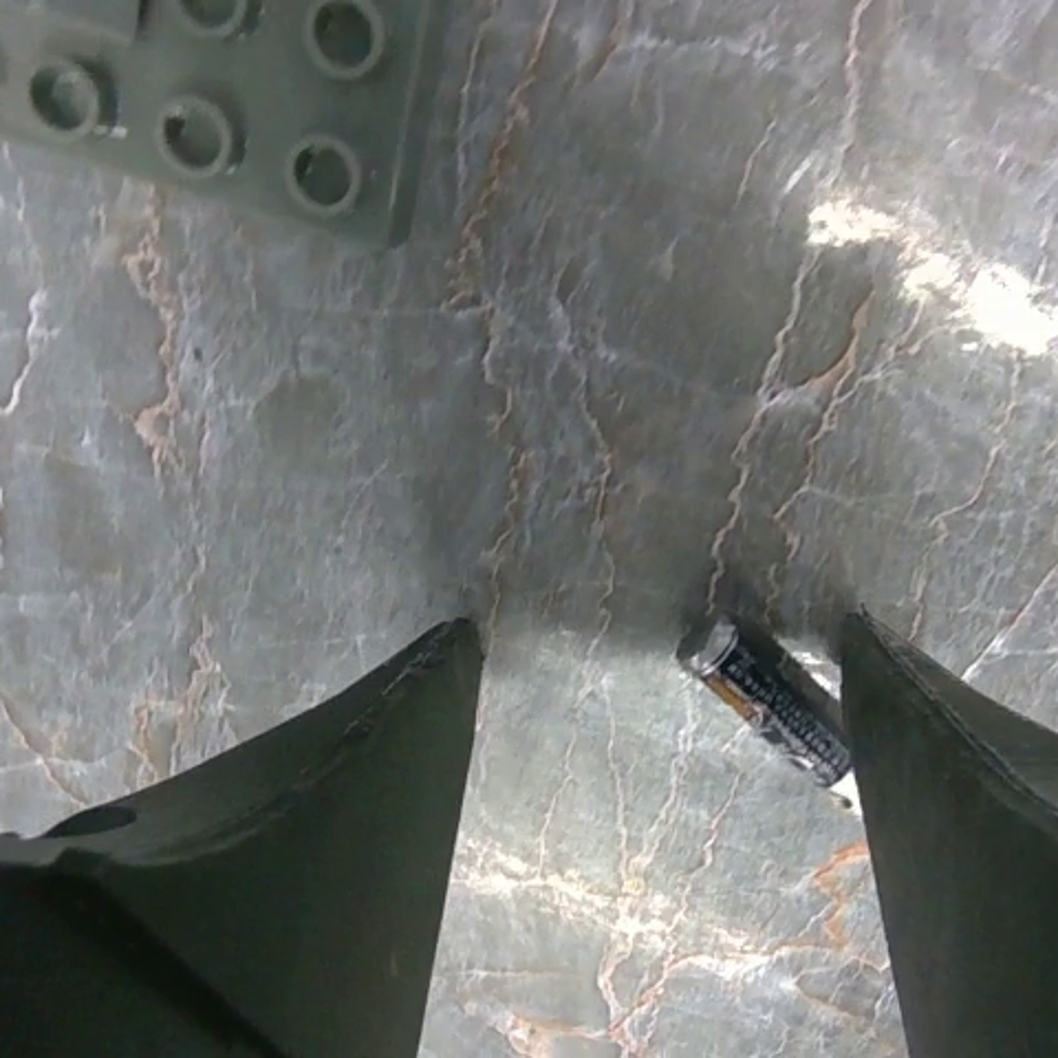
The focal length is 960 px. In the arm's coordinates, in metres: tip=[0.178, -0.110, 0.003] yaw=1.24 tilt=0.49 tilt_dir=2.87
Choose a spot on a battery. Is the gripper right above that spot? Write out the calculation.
Battery: at (730, 655)
Going straight down, the gripper lands at: (657, 629)
Gap right in the image ≈ 0.012 m
Gap up in the image ≈ -0.003 m
Image right, in the arm's axes = (cos(yaw), sin(yaw)) = (cos(1.24), sin(1.24)) = (0.325, 0.946)
Image up, in the arm's axes = (-sin(yaw), cos(yaw)) = (-0.946, 0.325)
Move = gap right × image right + gap up × image up = 0.012 × (0.325, 0.946) + (-0.003) × (-0.946, 0.325) = (0.007, 0.010) m
Target = tip + move = (0.178, -0.110) + (0.007, 0.010) = (0.185, -0.100) m
Length of the move = √(0.007² + 0.010²) = 0.012 m
Lined up (within 0.02 m)? 0.012 < 0.02, so yes
